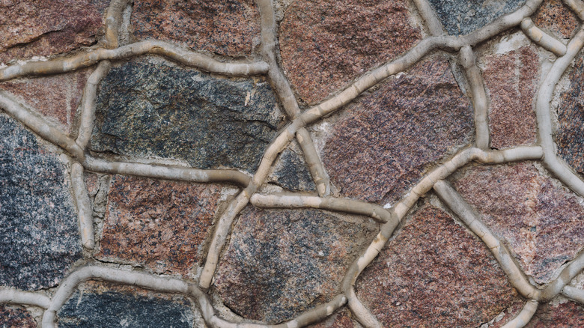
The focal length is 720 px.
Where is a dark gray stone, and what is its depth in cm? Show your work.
Position in the image: (185, 115)
Endpoints: (96, 106), (279, 126)
Size in pixels = √((279 - 96)² + (126 - 106)²) = 184 px
True size ≈ 32.2 cm
Distance = focal length · true size / size in pixels = 720 · 32.2 / 184 = 126.0 cm
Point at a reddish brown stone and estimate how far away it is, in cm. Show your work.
Position in the image: (287, 261)
Endpoints: (216, 290), (375, 224)
Size in pixels = √((375 - 216)² + (290 - 224)²) = 172 px
True size ≈ 29.8 cm
Distance = focal length · true size / size in pixels = 720 · 29.8 / 172 = 124.7 cm
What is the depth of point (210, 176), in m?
1.254
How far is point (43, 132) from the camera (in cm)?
125.5
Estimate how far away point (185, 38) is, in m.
1.258
